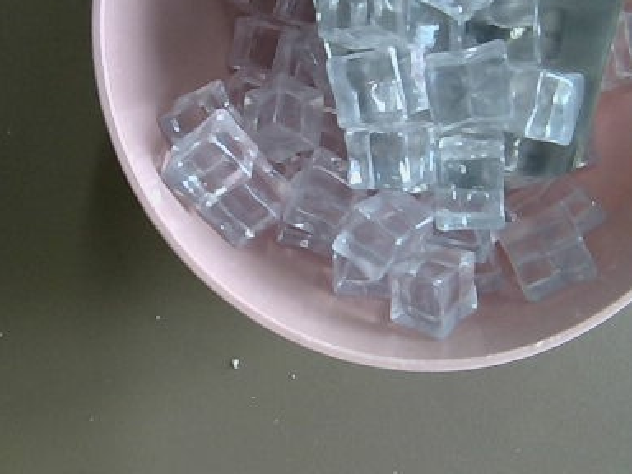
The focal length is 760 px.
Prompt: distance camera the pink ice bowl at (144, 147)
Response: 23.1 centimeters

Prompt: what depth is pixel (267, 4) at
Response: 28.7 centimeters

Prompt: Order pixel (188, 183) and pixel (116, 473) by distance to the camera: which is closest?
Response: pixel (188, 183)

